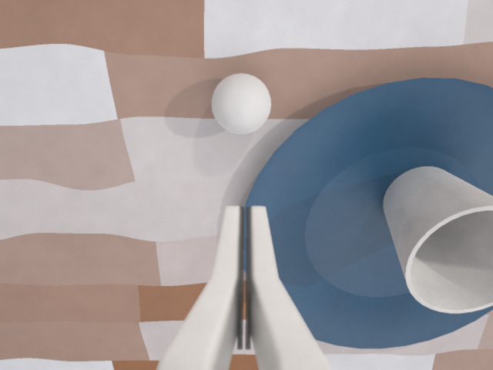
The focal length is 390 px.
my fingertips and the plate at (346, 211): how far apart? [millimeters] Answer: Measured from the fingertips, the plate at (346, 211) is 218 mm away.
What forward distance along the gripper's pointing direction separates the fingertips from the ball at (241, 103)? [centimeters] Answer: Along where the gripper points, the separation between its tips and the ball at (241, 103) is 13.9 cm.
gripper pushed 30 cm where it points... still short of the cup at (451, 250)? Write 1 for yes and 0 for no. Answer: 0
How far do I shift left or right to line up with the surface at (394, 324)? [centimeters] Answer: Centering the tool tip on the surface at (394, 324) calls for a sideways translation of 14.1 cm to the right.
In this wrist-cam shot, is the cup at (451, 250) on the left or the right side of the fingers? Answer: With the gripper as reference, the cup at (451, 250) sits to the right.
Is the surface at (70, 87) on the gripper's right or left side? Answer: To center on the surface at (70, 87), the arm must translate left.
